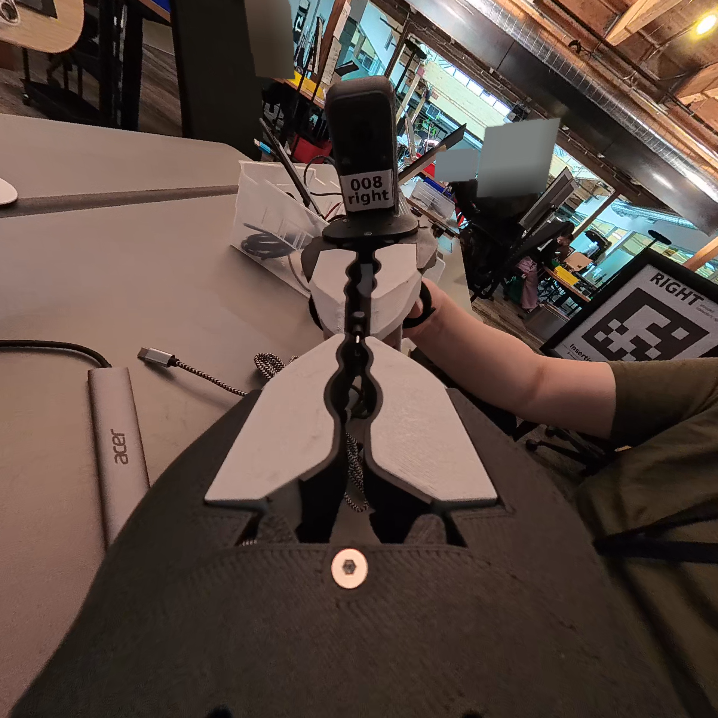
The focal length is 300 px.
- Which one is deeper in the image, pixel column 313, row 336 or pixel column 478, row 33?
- It's pixel column 478, row 33.
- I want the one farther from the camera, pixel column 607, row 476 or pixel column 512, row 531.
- Pixel column 607, row 476 is further away.
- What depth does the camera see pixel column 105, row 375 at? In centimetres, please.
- The camera is 19.7 cm from pixel column 105, row 375.
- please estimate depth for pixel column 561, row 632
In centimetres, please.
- Roughly 4.3 cm.
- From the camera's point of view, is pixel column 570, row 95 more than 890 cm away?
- No.
